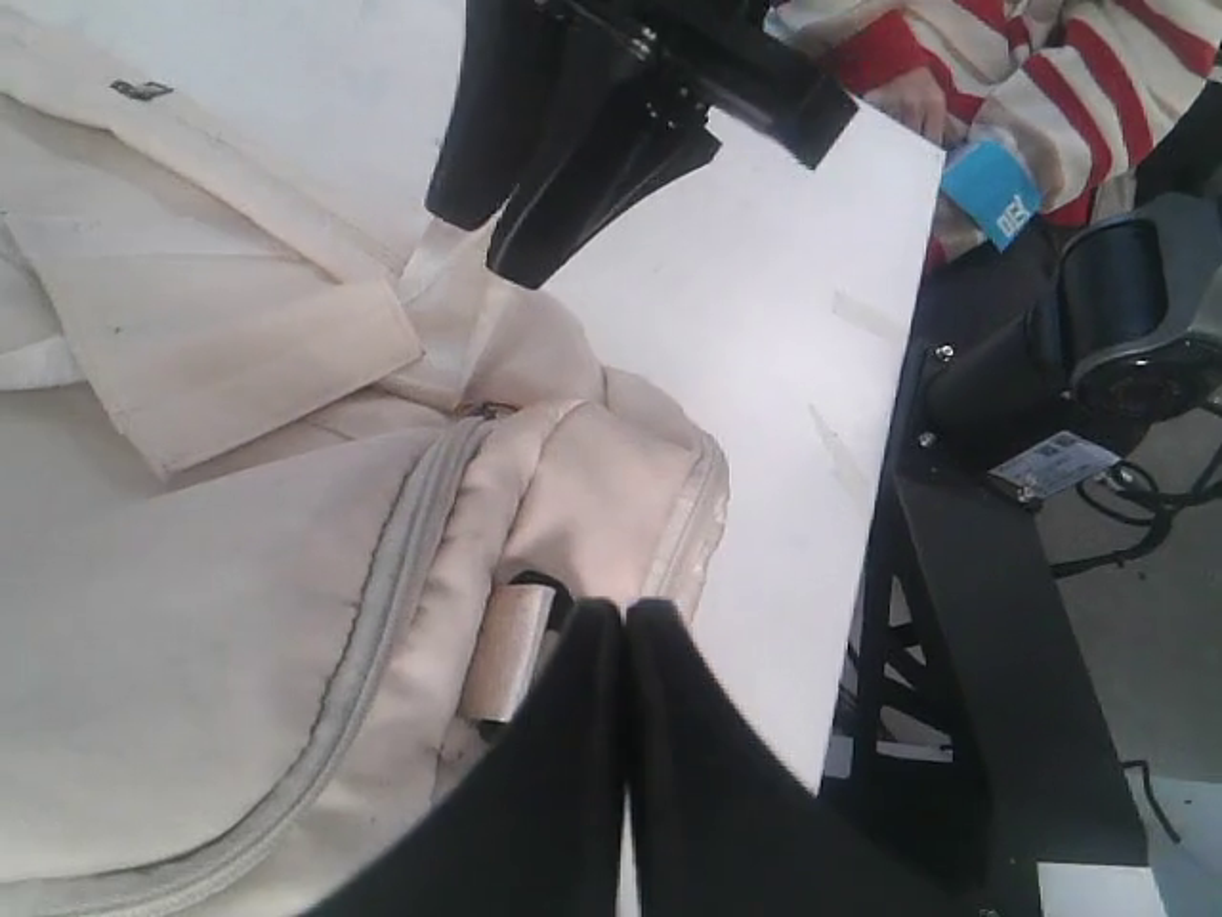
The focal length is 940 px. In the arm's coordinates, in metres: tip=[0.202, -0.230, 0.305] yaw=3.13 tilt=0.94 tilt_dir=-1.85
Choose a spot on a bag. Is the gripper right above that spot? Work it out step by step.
Bag: pixel (319, 467)
Spot straight below the gripper: (359, 871)
Error right in the image ~ -0.039 m
Error up in the image ~ 0.086 m
Image right, in the arm's axes = (cos(yaw), sin(yaw)) = (cos(3.13), sin(3.13)) = (-1.000, 0.012)
Image up, in the arm's axes = (-sin(yaw), cos(yaw)) = (-0.012, -1.000)
Move = error right * image right + error up * image up = -0.039 * (-1.000, 0.012) + 0.086 * (-0.012, -1.000) = (0.038, -0.086) m
Target = tip + move = (0.202, -0.230) + (0.038, -0.086) = (0.240, -0.316) m
Length of the move = sqrt(0.038**2 + (-0.086)**2) = 0.094 m
Lined up (within 0.02 m)? 0.094 >= 0.02, so no
